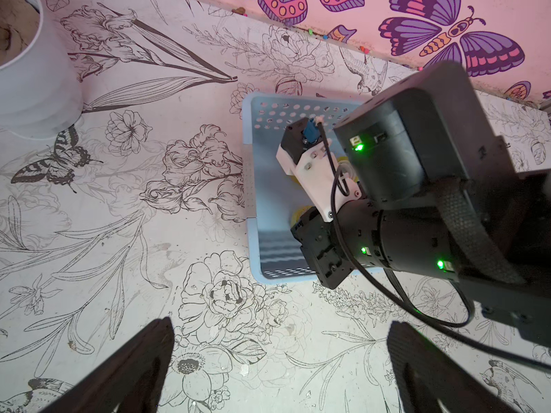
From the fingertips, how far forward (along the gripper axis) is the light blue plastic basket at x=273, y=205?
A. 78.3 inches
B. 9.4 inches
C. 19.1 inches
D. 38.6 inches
B
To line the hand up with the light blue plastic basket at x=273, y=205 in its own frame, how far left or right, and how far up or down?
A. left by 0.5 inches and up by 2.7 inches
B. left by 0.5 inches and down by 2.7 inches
B
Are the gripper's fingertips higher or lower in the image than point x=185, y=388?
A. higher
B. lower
A
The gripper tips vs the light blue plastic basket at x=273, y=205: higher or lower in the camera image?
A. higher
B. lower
B
